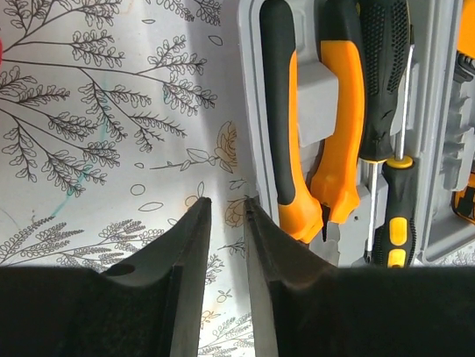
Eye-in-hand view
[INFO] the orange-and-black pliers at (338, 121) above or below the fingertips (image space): above
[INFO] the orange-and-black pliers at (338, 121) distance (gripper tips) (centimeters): 6
